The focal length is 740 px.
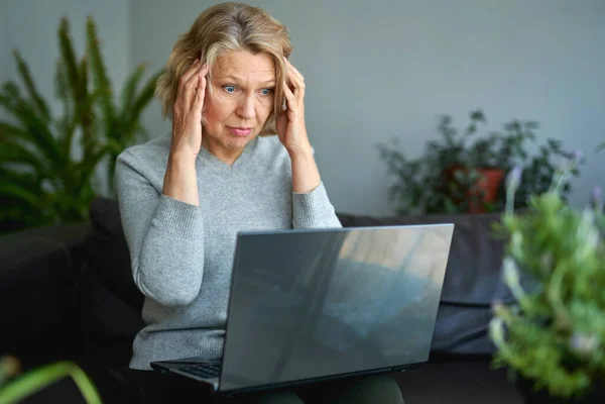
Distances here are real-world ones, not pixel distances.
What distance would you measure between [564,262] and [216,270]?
945mm

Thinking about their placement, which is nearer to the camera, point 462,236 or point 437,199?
point 462,236

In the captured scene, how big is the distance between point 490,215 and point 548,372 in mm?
1331

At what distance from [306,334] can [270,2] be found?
3148 mm

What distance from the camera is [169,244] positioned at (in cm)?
142

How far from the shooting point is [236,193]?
1.63m

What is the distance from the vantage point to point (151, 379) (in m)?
1.45

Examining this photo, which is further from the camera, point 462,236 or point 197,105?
point 462,236

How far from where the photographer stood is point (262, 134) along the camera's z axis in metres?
1.76

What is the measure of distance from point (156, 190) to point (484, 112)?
242 cm

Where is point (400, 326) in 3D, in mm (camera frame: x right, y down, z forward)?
(164, 207, 1229)

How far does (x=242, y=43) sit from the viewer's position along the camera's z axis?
1547 mm

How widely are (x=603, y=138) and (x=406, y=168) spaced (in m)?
0.92

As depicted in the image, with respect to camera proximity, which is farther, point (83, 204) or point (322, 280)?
point (83, 204)

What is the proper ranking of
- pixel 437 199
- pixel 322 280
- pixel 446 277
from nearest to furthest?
1. pixel 322 280
2. pixel 446 277
3. pixel 437 199

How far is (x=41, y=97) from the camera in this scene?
11.8ft

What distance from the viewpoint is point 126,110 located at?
382cm

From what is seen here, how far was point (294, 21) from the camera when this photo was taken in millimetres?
3967

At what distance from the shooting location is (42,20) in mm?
3838

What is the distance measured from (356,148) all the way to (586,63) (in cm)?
120

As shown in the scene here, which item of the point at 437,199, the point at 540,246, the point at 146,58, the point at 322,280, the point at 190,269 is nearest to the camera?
the point at 540,246

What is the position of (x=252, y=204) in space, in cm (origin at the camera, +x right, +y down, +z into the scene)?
(-11, 1, 163)

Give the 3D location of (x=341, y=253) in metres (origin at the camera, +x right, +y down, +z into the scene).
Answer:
(0.06, 0.08, 1.12)
